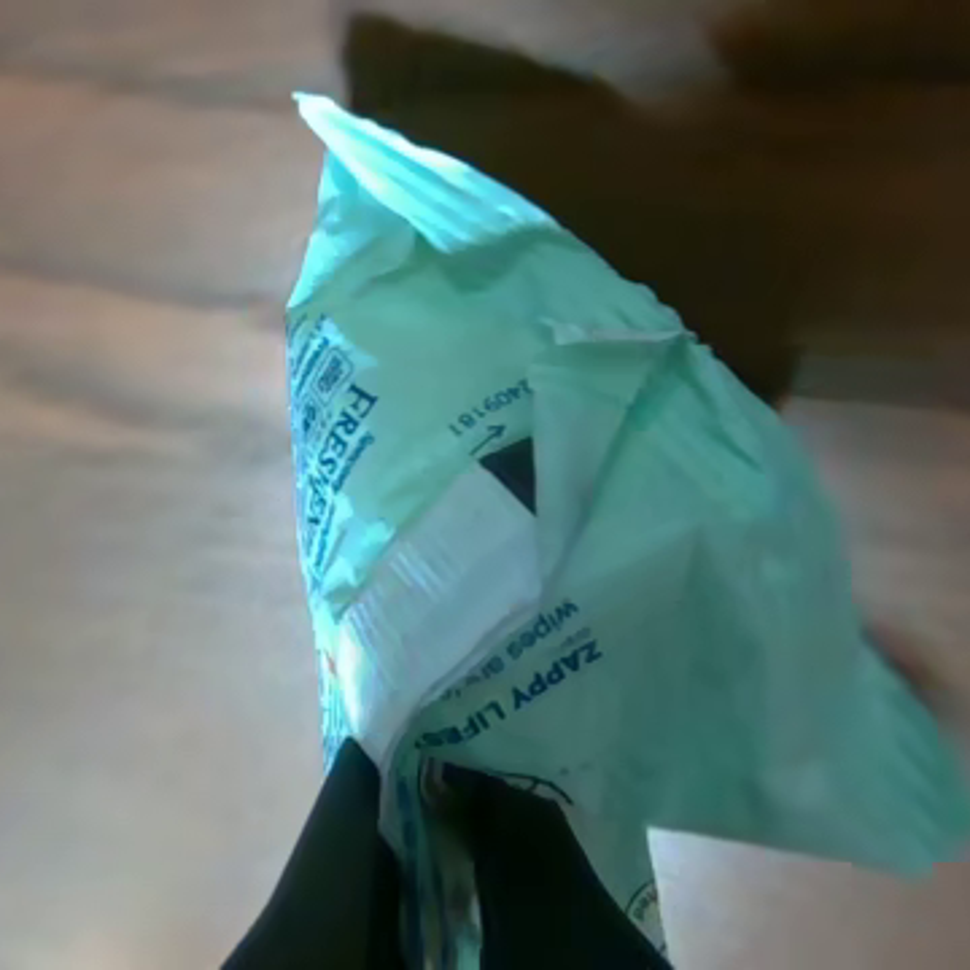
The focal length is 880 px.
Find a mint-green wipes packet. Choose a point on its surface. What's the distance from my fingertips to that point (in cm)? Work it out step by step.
Where the fingertips would meet: at (410, 802), depth ≈ 9.5 cm
Mint-green wipes packet: at (586, 607), depth ≈ 7.4 cm
Forward = object depth − fingertip depth = 7.4 − 9.5 = -2.1 cm
Right of the fingertips ≈ 1.5 cm
Down from the fingertips ≈ -2.4 cm
Distance = √(forward² + right² + down²) = √((-2.1)² + 1.5² + (-2.4)²) = 3.5 cm
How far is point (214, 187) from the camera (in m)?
0.096
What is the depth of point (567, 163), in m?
0.083
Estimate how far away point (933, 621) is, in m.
0.099
